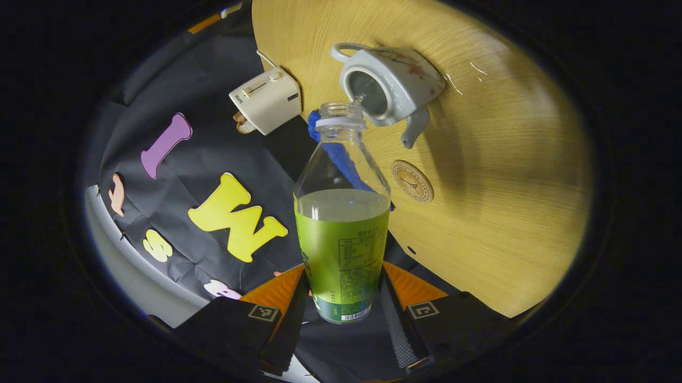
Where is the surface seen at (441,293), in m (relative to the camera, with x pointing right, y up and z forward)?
(0.061, -0.068, 0.074)

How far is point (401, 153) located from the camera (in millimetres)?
243

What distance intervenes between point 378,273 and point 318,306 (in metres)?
0.059

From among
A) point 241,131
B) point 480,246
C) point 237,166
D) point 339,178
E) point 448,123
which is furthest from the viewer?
point 237,166

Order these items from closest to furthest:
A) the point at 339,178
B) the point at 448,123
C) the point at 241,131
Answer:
the point at 339,178 < the point at 448,123 < the point at 241,131

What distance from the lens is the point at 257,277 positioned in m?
0.649

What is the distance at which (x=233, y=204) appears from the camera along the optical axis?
52.6 centimetres

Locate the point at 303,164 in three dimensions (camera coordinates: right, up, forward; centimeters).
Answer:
(-12.4, 12.4, 55.9)

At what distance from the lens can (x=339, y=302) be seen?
0.316 ft

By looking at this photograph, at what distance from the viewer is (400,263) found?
0.806m

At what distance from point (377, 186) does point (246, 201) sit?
0.569m

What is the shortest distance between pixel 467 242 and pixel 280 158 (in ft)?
1.894

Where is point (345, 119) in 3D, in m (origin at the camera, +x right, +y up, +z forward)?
(0.003, 0.048, 0.085)

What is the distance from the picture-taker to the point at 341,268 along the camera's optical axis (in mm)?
89

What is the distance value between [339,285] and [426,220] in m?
0.300

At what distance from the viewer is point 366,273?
9.4cm

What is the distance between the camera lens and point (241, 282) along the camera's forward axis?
63.1cm

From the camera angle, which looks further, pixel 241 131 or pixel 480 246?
pixel 241 131

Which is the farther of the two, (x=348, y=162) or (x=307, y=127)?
(x=307, y=127)

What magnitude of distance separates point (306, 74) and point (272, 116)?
15.0cm

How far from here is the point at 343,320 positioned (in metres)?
0.103

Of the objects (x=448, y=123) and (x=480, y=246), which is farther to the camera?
(x=480, y=246)

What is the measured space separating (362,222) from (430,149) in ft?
0.545
